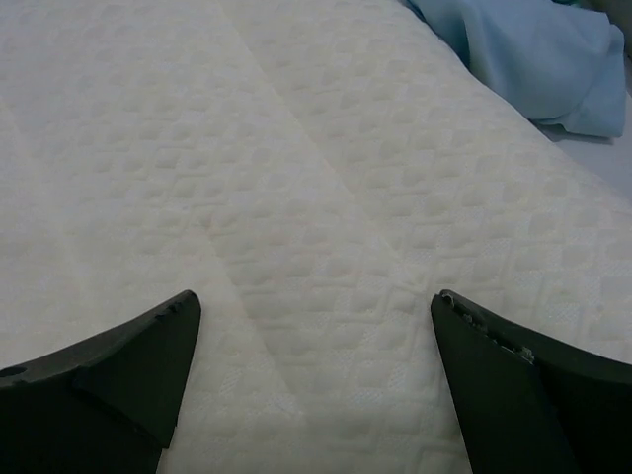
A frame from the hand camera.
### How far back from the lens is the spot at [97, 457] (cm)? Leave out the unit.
8.0

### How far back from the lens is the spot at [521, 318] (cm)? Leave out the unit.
13.7

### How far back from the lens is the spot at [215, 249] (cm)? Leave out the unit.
16.2

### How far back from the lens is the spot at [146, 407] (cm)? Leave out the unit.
10.3

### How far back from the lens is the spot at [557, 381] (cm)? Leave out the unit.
7.2

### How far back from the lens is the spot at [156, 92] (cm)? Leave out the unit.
20.2

